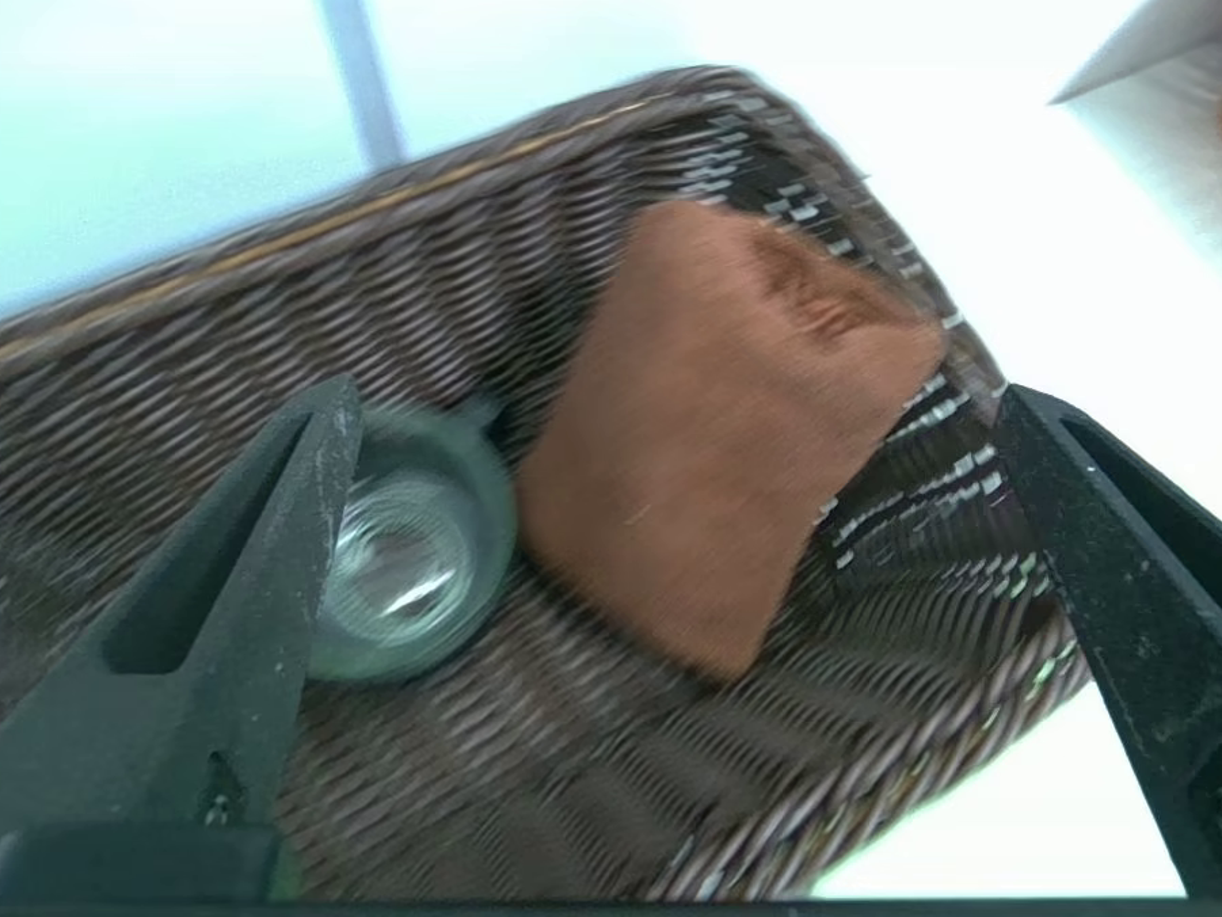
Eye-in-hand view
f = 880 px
### What is the true length of the brown cloth at pixel [756, 358], not its size in pixels?
0.133m

### Estimate the brown cloth at pixel [756, 358]'s real width, not how big it looks in the image.
0.085m

